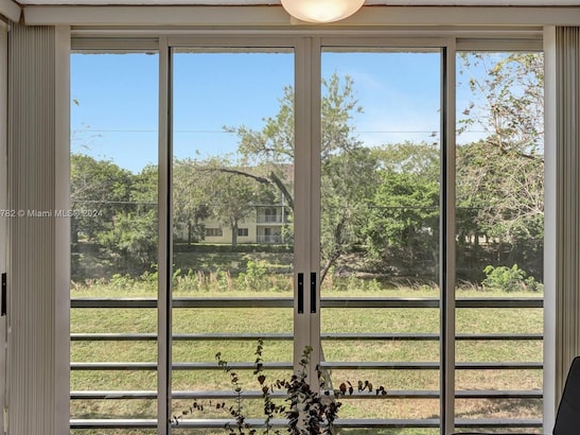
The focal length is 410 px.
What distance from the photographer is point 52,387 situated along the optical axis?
2.09m

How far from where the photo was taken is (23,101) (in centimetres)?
209

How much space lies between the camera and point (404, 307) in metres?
2.15

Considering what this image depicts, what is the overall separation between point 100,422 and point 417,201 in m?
2.08

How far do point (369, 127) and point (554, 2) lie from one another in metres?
1.05

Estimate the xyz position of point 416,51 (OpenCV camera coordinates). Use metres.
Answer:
(0.67, -0.88, 2.12)

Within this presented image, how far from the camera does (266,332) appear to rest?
217cm

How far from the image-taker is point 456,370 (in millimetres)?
2159

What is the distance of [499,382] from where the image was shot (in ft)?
7.11

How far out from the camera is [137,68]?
7.27 feet

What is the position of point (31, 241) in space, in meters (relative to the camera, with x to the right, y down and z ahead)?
(-1.29, 0.12, 2.09)

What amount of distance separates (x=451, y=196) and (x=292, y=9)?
132 centimetres

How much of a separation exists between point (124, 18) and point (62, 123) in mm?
621

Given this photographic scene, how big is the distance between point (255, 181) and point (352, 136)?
57cm

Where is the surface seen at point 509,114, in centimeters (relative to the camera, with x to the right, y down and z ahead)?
(119, -56, 214)

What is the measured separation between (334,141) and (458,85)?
74 centimetres

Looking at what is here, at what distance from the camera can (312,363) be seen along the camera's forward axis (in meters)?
2.14

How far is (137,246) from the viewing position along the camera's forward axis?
7.27ft
